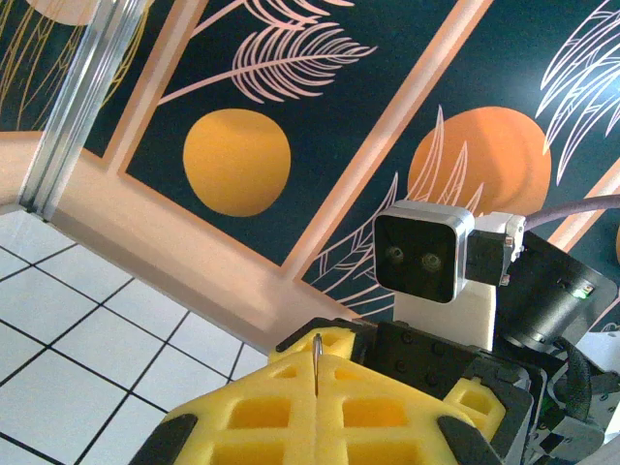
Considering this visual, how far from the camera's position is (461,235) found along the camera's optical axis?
163 mm

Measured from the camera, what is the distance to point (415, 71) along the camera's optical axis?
22.64 inches

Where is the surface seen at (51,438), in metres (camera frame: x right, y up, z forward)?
(-0.229, -0.182, 0.339)

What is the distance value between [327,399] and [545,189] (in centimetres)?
67.5

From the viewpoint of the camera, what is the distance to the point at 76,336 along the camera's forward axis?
0.444m

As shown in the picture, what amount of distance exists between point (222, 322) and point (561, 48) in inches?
27.63

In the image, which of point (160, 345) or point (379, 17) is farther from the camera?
point (379, 17)

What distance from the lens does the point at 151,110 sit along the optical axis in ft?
2.006

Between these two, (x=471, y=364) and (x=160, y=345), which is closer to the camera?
(x=471, y=364)

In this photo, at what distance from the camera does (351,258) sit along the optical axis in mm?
667

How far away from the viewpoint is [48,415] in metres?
0.354

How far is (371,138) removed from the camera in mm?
607

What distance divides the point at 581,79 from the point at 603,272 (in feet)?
1.065

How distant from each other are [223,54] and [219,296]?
40.5 centimetres

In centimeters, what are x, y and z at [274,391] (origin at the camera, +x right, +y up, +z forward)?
(-0.6, -3.0, 7.2)

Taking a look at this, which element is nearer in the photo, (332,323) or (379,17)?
(332,323)

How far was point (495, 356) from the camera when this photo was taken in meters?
0.172
